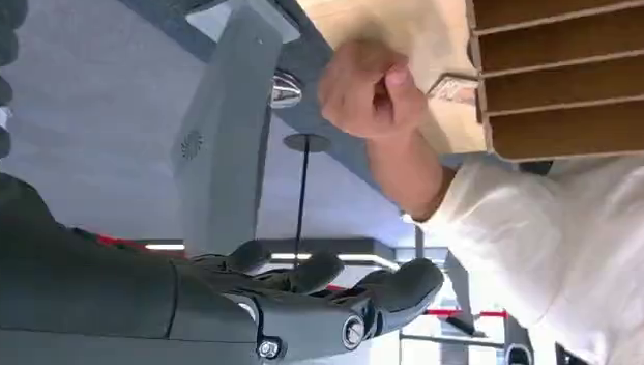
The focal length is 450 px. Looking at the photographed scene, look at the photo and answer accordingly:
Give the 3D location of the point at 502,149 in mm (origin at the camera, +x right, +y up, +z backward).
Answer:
(106, 19, -267)

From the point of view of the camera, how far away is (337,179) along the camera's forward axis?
133.18 inches

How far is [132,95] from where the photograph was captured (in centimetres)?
223.9

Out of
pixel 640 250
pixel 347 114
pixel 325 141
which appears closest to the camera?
pixel 347 114

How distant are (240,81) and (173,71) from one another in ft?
2.356

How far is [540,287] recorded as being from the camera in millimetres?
681

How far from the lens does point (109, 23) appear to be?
1650 millimetres

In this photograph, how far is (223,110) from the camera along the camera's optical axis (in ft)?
4.381

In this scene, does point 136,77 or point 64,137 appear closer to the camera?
point 136,77

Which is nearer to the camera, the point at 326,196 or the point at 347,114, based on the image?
the point at 347,114

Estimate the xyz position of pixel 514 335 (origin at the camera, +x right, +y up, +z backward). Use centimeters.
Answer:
(75.6, -60.2, -180.0)

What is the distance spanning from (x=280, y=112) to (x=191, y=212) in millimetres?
1140

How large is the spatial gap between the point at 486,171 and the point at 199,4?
3.930ft

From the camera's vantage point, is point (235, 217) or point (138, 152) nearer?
point (235, 217)

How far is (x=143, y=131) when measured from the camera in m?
2.685

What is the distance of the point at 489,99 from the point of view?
24.8 centimetres

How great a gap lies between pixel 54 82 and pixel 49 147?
1.100 metres

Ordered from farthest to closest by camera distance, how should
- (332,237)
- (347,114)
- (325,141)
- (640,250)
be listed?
(332,237)
(325,141)
(640,250)
(347,114)

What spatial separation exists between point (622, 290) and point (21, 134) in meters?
3.220

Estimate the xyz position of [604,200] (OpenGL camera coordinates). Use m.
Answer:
(0.427, -0.027, -0.688)

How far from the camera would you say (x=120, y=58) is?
6.196 feet

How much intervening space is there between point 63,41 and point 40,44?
113mm

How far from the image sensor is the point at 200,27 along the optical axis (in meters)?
1.584
